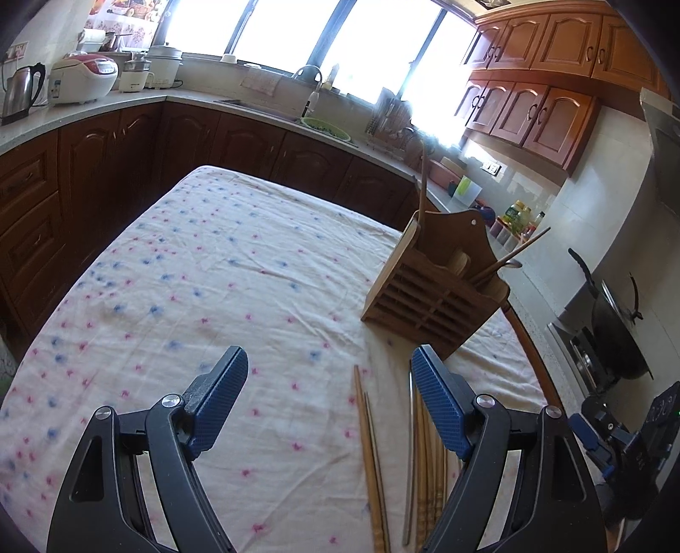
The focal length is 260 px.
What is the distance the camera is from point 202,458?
0.463 ft

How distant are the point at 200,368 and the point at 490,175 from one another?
6.207 ft

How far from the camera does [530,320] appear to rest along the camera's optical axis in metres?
0.487

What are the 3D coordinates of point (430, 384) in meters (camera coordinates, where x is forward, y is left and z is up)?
(0.091, -0.041, -0.041)

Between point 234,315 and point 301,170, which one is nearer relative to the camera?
point 234,315

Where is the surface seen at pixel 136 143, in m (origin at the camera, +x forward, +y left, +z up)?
(0.891, 0.924, 0.655)

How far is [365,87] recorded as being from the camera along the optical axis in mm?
1525

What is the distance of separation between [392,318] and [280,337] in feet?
0.475

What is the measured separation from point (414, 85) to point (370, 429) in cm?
215.3

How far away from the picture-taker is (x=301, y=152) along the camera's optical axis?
3.901 feet

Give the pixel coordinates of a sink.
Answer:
(263, 109)

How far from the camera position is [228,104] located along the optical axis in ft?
3.529

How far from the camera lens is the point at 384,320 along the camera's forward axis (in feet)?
1.074

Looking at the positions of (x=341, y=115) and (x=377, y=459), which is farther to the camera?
(x=341, y=115)

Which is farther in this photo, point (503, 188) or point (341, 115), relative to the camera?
point (341, 115)

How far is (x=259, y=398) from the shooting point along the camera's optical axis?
0.659 ft

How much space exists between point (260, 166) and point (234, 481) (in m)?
1.332

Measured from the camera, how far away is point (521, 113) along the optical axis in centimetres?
85.2
